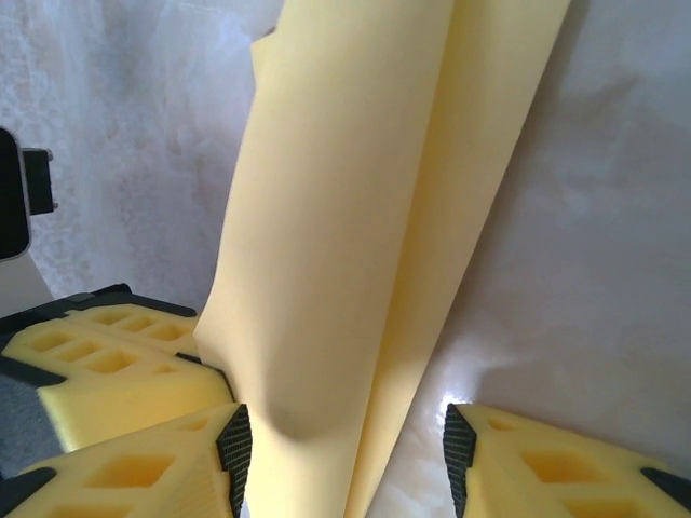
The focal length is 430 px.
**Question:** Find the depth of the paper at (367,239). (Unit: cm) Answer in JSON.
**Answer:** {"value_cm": 9.4}

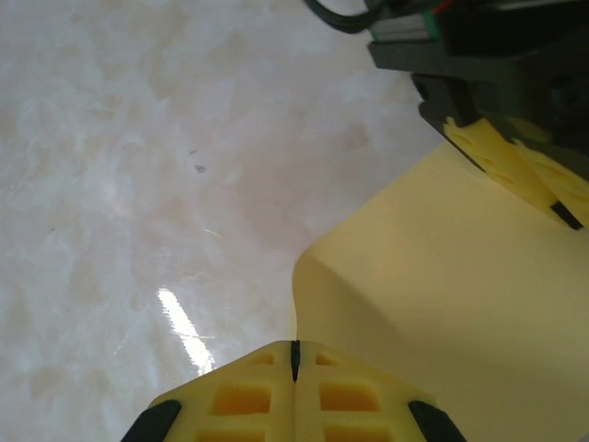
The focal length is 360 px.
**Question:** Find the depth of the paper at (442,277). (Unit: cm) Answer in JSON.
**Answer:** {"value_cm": 13.1}

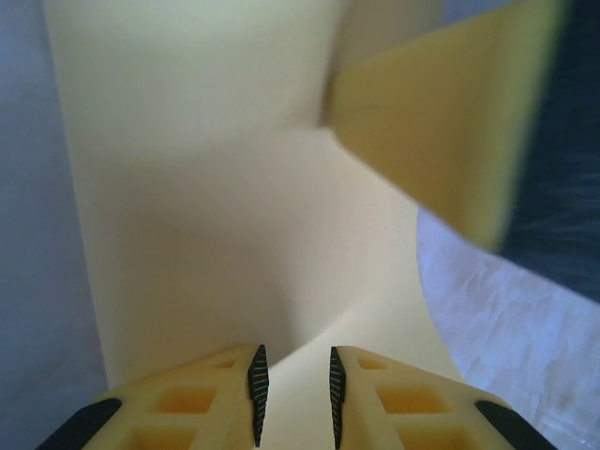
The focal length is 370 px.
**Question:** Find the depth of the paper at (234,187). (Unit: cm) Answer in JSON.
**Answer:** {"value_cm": 8.3}

